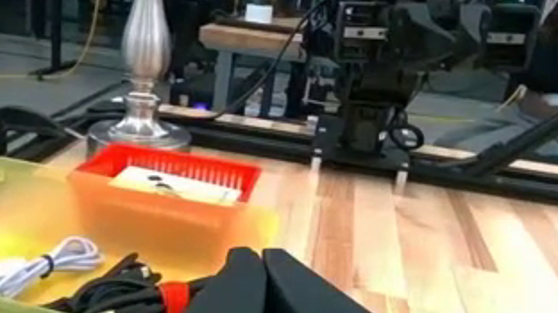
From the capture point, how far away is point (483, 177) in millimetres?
766

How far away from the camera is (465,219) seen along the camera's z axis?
0.656 m

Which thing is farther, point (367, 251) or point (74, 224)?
point (367, 251)

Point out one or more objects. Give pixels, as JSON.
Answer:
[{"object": "small silver cable", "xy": [36, 269]}]

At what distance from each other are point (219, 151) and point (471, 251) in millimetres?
339

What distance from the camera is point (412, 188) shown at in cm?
72.7

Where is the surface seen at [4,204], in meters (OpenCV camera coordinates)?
(-0.231, 0.041, 0.464)

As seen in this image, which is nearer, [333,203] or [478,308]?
[478,308]

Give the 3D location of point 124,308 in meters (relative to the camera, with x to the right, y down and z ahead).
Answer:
(-0.100, 0.098, 0.362)

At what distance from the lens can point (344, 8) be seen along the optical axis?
1.875 feet

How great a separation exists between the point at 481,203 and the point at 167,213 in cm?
41.7

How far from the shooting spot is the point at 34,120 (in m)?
0.678

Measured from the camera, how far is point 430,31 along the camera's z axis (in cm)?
54.8

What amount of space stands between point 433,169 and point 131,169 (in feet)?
1.294

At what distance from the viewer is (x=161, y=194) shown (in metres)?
0.452

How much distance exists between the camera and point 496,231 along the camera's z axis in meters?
0.635

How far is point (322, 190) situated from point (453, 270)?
18.9 cm

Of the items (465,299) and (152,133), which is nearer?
(465,299)
